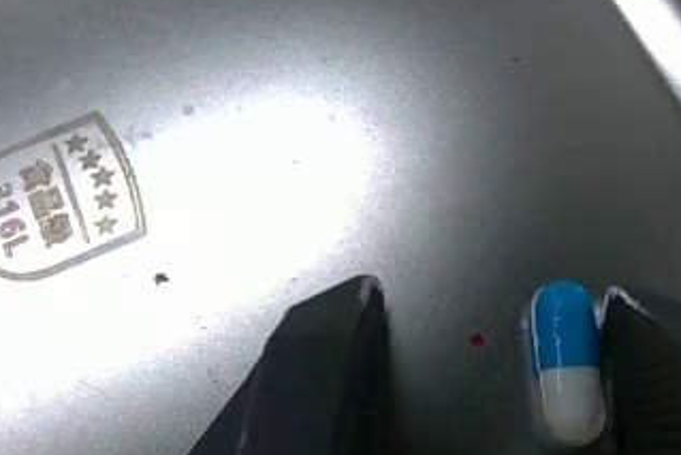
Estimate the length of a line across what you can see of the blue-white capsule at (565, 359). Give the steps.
Real size ≈ 2.0 cm
Edges: (559, 280), (573, 444)
Size in pixels = √((573 - 559)² + (444 - 280)²) = 165 px
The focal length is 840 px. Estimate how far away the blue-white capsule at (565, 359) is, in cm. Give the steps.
Distance = focal length × real size / size in pixels = 840 × 2.0 / 165 = 10.2 cm
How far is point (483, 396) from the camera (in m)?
0.105
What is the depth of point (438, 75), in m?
0.118
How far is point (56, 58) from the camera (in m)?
0.118
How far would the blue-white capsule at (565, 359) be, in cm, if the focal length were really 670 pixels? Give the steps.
Distance = focal length × real size / size in pixels = 670 × 2.0 / 165 = 8.1 cm
